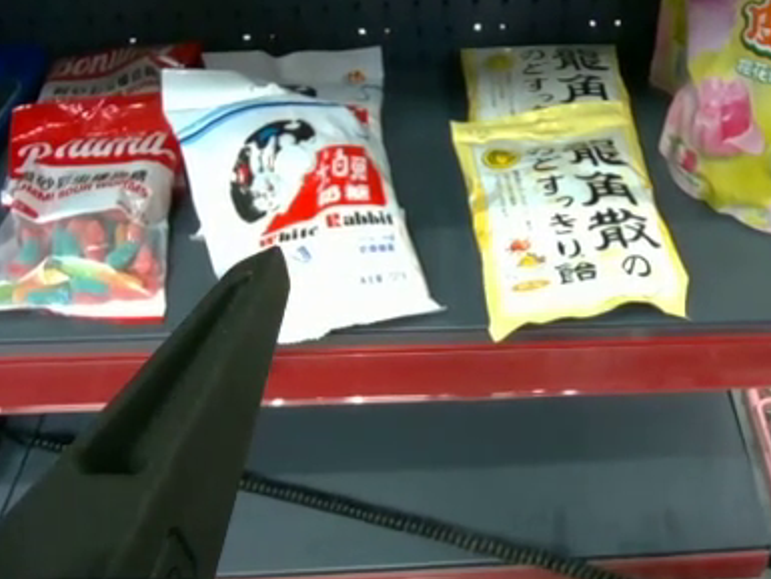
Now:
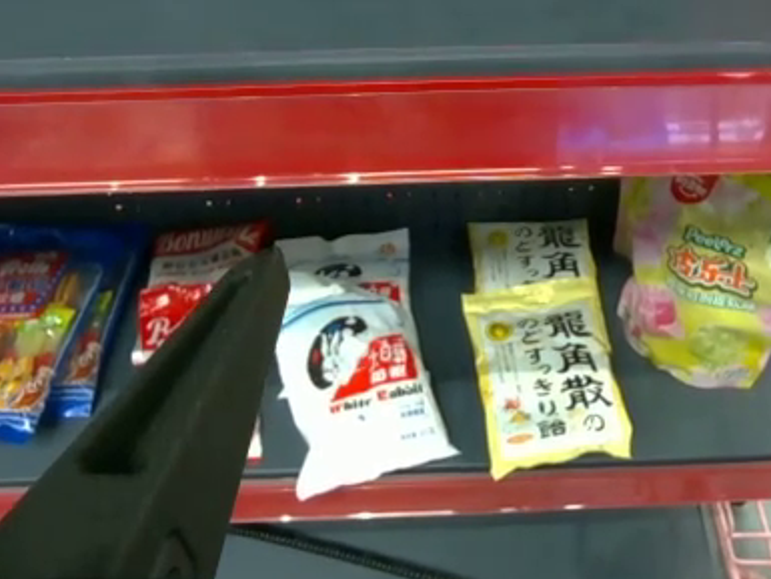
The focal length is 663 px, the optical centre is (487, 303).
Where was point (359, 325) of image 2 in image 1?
[304, 131]
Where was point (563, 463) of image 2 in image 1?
[593, 320]
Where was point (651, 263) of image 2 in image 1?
[716, 44]
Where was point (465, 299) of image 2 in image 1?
[455, 127]
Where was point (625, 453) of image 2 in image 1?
[679, 311]
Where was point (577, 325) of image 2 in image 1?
[608, 152]
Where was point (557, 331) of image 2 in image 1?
[581, 158]
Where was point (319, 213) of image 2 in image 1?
[265, 31]
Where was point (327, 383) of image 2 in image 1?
[258, 214]
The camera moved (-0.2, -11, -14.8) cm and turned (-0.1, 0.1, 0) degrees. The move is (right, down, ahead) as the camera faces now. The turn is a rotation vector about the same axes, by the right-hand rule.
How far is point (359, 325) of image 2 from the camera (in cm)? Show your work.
Match in image 1: (304, 131)
Lens distortion: small
With the camera's turn undone = (304, 131) rotated by (0.1, -0.1, 0) degrees = (303, 130)
Shift in y = 130 - 325 = -195 px
Pixels from centre = 130 - 303 = -173 px
Depth = (focal length * move down - pixels from centre * move ahead) / shift = (663 * (-11) - (-173) * (-14.8)) / (-195) = (-7293 - 2560.4) / (-195) = -9853.4 / (-195) = 50.5 cm
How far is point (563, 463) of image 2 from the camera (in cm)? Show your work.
Match in image 1: (593, 320)
Lens distortion: small
With the camera's turn undone = (593, 320) rotated by (0.1, -0.1, 0) degrees = (592, 319)
Shift in y = 319 - 463 = -144 px
Pixels from centre = 319 - 303 = 16 px
Depth = (focal length * move down - pixels from centre * move ahead) / shift = (663 * (-11) - 16 * (-14.8)) / (-144) = (-7293 - (-236.8)) / (-144) = -7056.2 / (-144) = 49.0 cm
